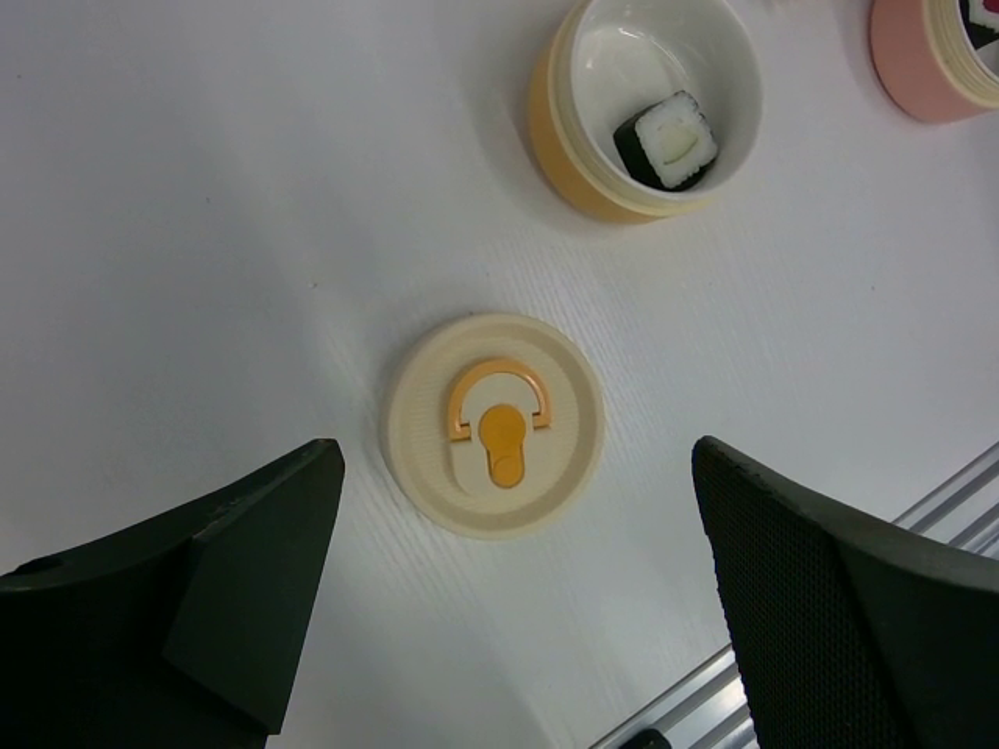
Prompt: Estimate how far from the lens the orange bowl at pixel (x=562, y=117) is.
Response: about 28.2 cm

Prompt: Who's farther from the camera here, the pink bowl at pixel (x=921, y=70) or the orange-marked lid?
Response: the pink bowl

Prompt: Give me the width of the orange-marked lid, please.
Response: about 11.6 cm

